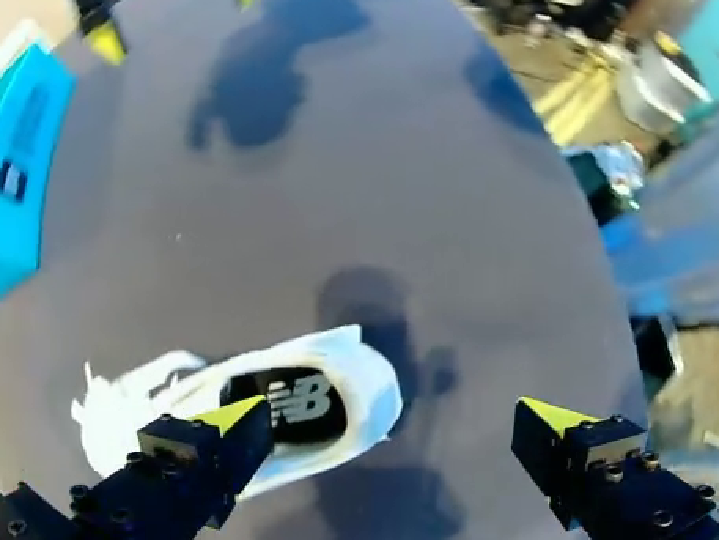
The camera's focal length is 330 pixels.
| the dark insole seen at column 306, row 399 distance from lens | 0.209 m |
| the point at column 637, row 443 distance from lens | 0.053 m |
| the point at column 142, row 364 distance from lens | 0.254 m |
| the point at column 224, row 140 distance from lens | 0.304 m |
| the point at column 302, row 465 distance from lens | 0.158 m |
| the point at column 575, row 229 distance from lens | 0.277 m |
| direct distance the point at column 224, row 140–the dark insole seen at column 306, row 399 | 0.258 m |
